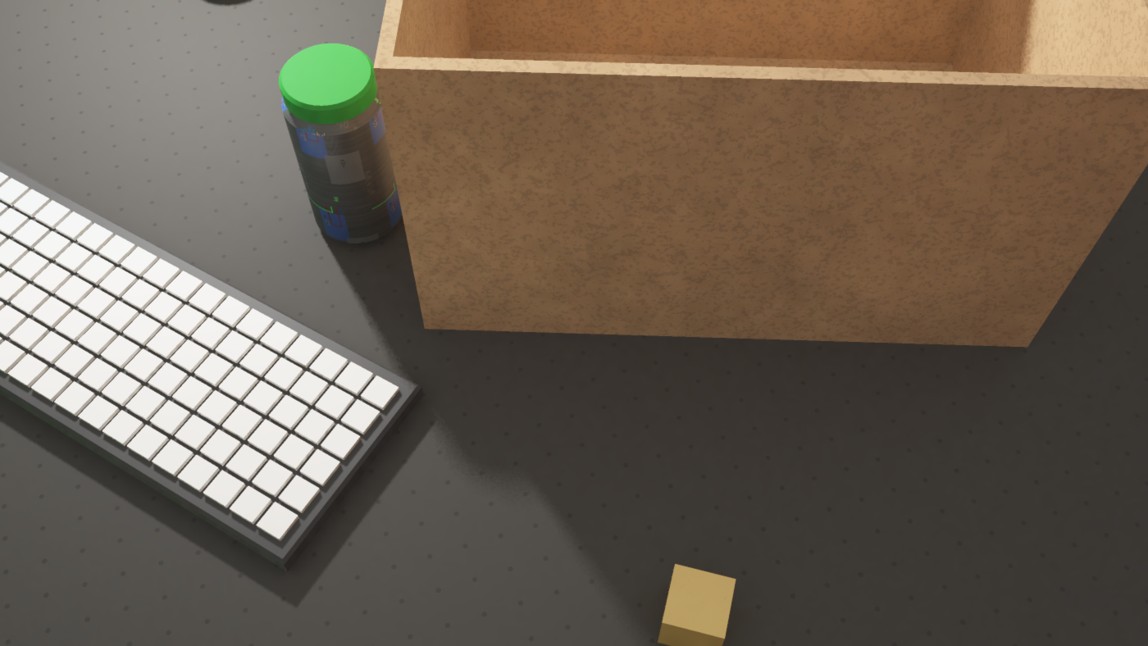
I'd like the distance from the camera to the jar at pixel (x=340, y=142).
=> 640 millimeters
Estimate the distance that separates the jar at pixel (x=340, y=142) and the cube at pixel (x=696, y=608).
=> 333 millimeters
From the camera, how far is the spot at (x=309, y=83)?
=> 629 millimeters
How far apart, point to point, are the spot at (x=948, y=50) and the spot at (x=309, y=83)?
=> 473 millimeters
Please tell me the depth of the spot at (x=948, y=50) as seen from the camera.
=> 811 millimeters
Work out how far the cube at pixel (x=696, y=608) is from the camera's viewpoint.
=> 556 millimeters
